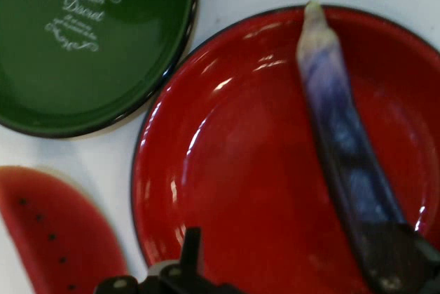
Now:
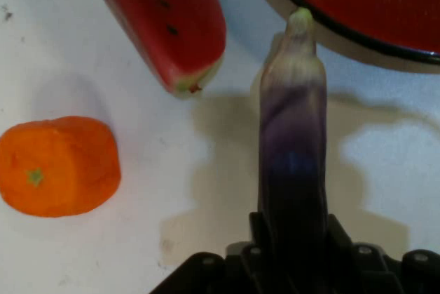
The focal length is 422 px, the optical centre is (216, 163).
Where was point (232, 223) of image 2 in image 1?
out of view
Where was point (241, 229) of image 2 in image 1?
out of view
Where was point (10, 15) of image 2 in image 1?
out of view
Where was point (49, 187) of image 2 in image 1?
out of view
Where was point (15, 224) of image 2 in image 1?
out of view
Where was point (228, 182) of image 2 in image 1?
out of view
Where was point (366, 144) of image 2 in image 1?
out of view
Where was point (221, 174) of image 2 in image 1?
out of view
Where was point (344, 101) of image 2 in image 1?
out of view
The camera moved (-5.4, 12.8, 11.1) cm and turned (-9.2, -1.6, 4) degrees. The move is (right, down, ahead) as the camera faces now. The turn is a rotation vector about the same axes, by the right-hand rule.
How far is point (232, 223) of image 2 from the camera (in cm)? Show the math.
Match in image 1: out of view, so can't triangulate
Depth ≈ 25.8 cm
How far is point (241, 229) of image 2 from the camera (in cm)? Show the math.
Match in image 1: out of view, so can't triangulate
Depth ≈ 25.7 cm
